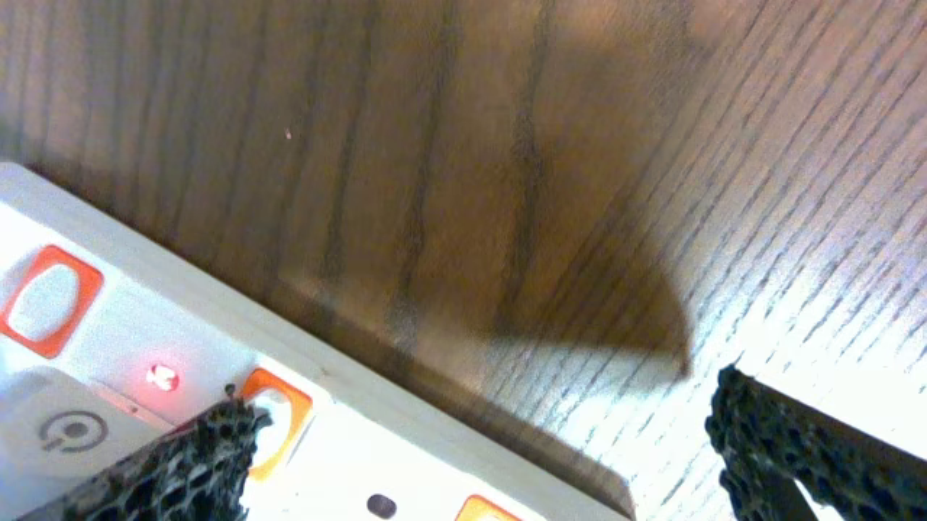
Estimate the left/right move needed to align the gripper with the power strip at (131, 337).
Left by 70 mm
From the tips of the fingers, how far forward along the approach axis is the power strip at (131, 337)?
12 mm
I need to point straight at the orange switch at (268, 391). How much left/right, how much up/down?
Left by 40 mm, then up by 4 mm
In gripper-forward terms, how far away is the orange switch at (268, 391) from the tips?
7 mm
